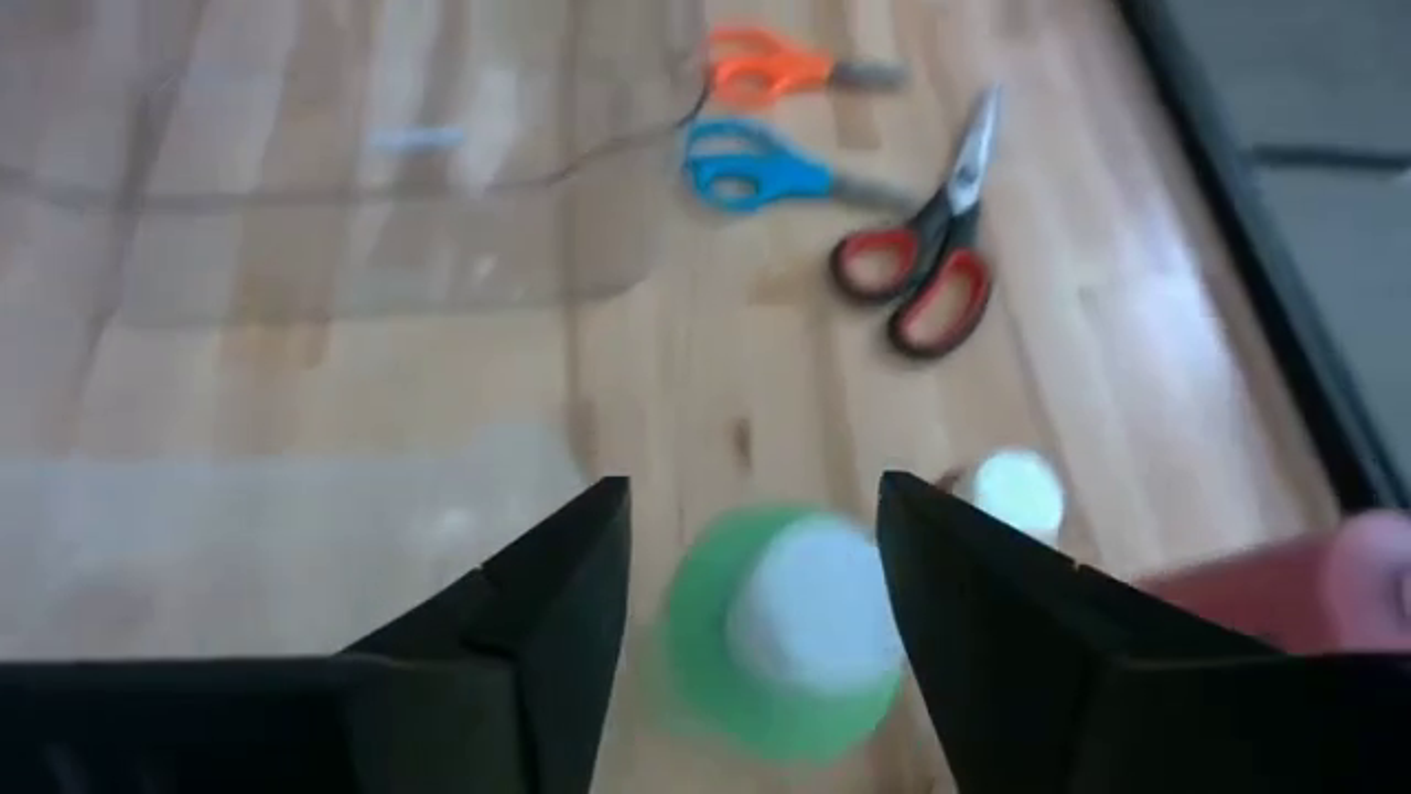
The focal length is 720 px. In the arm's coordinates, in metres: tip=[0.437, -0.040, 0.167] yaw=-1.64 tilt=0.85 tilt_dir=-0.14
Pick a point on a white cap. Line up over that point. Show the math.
White cap: at (788, 629)
Where the gripper would land: (743, 571)
Offset right in the picture ~ 0.008 m
Offset up in the picture ~ -0.010 m
Picture right, in the arm's axes = (cos(yaw), sin(yaw)) = (cos(-1.64), sin(-1.64)) = (-0.069, -0.998)
Picture up, in the arm's axes = (-sin(yaw), cos(yaw)) = (0.998, -0.069)
Move = offset right * picture right + offset up * picture up = 0.008 * (-0.069, -0.998) + (-0.010) * (0.998, -0.069) = (-0.011, -0.007) m
Goal = tip + move = (0.437, -0.040) + (-0.011, -0.007) = (0.426, -0.047) m
Distance to move = sqrt((-0.011)**2 + (-0.007)**2) = 0.013 m
Already lined up (within 0.02 m)? 0.013 < 0.02, so yes
